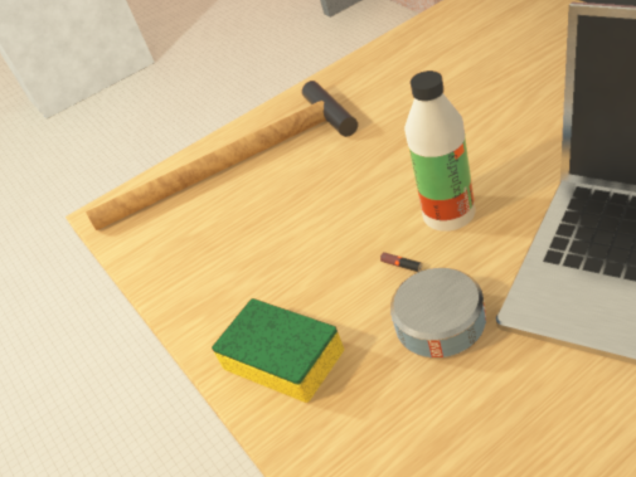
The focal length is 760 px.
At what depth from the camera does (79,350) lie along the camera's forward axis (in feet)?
6.94

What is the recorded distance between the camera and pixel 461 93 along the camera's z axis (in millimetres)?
950

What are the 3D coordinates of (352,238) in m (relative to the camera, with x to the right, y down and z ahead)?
(0.037, 0.000, 0.810)

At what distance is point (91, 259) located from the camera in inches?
93.77

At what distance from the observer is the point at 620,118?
707mm

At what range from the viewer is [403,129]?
3.040 feet

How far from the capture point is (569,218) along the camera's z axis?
2.408 feet

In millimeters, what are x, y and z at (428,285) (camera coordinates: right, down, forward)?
(102, 43, 689)

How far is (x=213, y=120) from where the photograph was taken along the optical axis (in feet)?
9.13

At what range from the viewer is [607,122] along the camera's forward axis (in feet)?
2.35

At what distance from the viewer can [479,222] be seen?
0.78 meters
